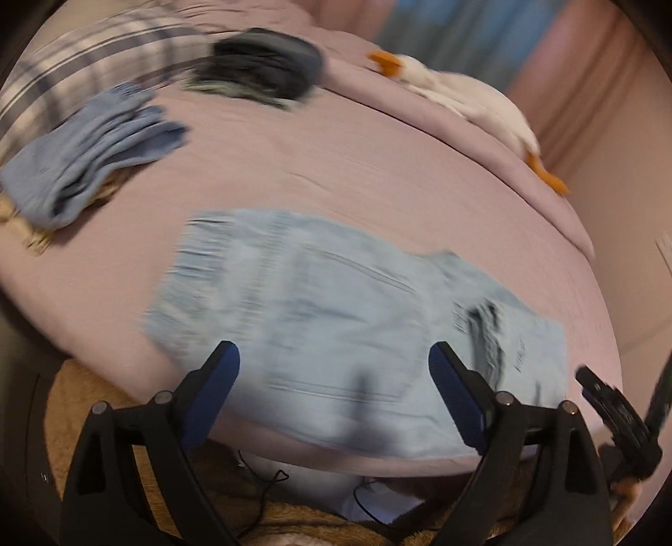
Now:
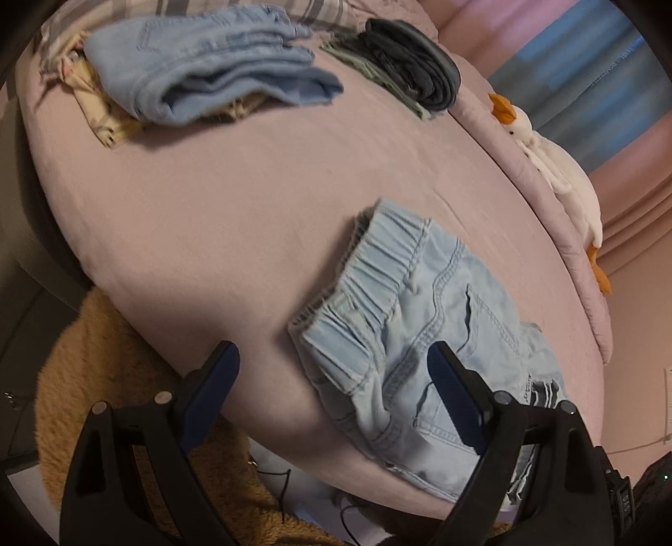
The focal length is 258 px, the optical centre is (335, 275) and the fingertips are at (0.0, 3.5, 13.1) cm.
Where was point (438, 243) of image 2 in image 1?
[253, 224]
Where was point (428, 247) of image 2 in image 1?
[242, 232]
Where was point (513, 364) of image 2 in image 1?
[402, 301]
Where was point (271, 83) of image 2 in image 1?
[125, 157]
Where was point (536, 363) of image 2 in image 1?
[460, 290]
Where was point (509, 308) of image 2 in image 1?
[381, 247]
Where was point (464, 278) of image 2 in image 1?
[300, 241]
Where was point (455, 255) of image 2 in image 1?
[280, 226]
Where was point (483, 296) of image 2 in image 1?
[332, 249]
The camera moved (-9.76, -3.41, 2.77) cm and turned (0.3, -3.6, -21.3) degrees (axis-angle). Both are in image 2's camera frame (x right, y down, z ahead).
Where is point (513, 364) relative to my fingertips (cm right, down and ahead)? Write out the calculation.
Match in image 1: (402, 301)
Lens distortion: too large to triangulate
Estimated depth ≈ 17.2 cm
Right of the camera ≈ 15.1 cm
Down from the camera ≈ 7.6 cm
From the fingertips = (right, down, depth) - fingertips = (15.1, 7.6, 17.2) - (0.0, 3.5, 13.1) = (15.1, 4.1, 4.1) cm
If I closed now, would that point be between the fingertips? no
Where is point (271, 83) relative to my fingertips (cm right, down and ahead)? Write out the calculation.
Match in image 1: (125, 157)
Lens distortion: too large to triangulate
Estimated depth ≈ 16.9 cm
Right of the camera ≈ -5.4 cm
Down from the camera ≈ -16.2 cm
From the fingertips = (right, down, depth) - fingertips = (-5.4, -16.2, 16.9) - (0.0, 3.5, 13.1) = (-5.4, -19.7, 3.8) cm
If I closed now, would that point be between the fingertips? no
